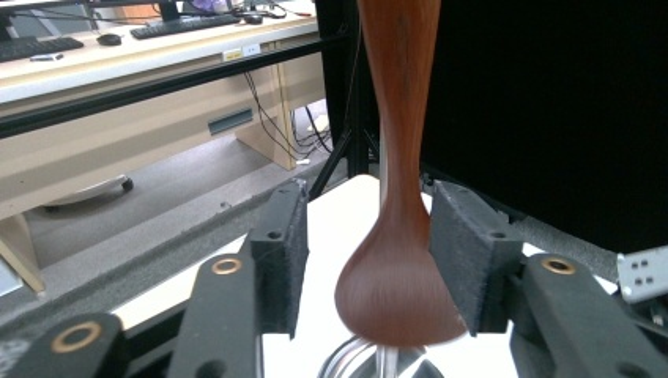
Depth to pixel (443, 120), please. 1.335 m
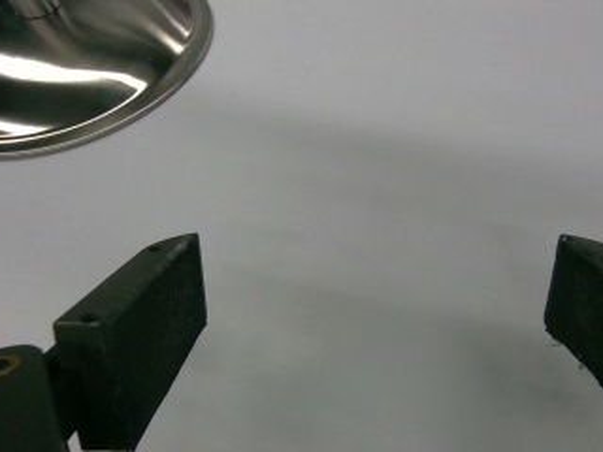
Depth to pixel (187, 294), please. 0.085 m
